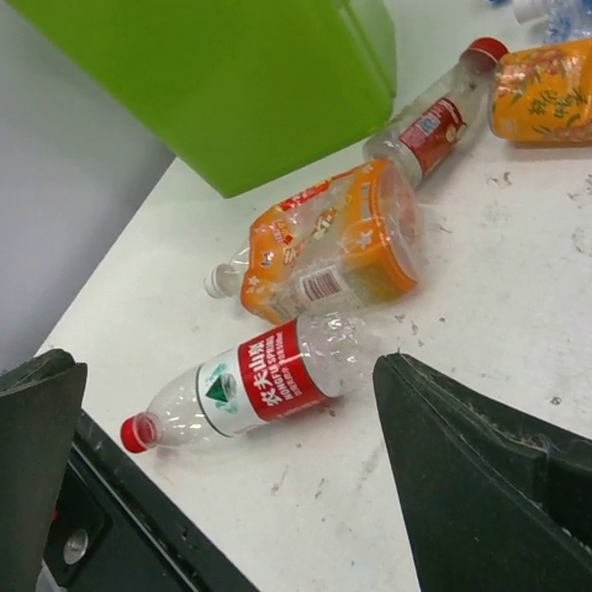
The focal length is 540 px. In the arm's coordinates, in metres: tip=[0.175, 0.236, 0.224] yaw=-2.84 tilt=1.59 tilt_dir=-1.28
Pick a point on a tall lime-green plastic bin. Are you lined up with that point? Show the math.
Tall lime-green plastic bin: at (254, 79)
Going straight down, the gripper lands at: (491, 549)
Offset right in the picture: about -0.060 m
Offset up in the picture: about 0.402 m
Picture right, in the arm's axes = (cos(yaw), sin(yaw)) = (cos(-2.84), sin(-2.84)) = (-0.955, -0.297)
Picture up, in the arm's axes = (-sin(yaw), cos(yaw)) = (0.297, -0.955)
Move = offset right * picture right + offset up * picture up = -0.060 * (-0.955, -0.297) + 0.402 * (0.297, -0.955) = (0.177, -0.366) m
Goal = tip + move = (0.175, 0.236) + (0.177, -0.366) = (0.352, -0.130) m
Length of the move = sqrt(0.177^2 + (-0.366)^2) = 0.407 m
Lined up (within 0.02 m)? 0.407 >= 0.02, so no
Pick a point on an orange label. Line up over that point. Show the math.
Orange label: at (566, 83)
Going straight down, the gripper lands at: (491, 549)
Offset right in the picture: about 0.147 m
Offset up in the picture: about 0.261 m
Picture right, in the arm's axes = (cos(yaw), sin(yaw)) = (cos(-2.84), sin(-2.84)) = (-0.955, -0.297)
Picture up, in the arm's axes = (-sin(yaw), cos(yaw)) = (0.297, -0.955)
Move = offset right * picture right + offset up * picture up = 0.147 * (-0.955, -0.297) + 0.261 * (0.297, -0.955) = (-0.063, -0.293) m
Goal = tip + move = (0.175, 0.236) + (-0.063, -0.293) = (0.112, -0.057) m
Length of the move = sqrt((-0.063)^2 + (-0.293)^2) = 0.300 m
Lined up to begin with (within 0.02 m)? 0.300 >= 0.02, so no
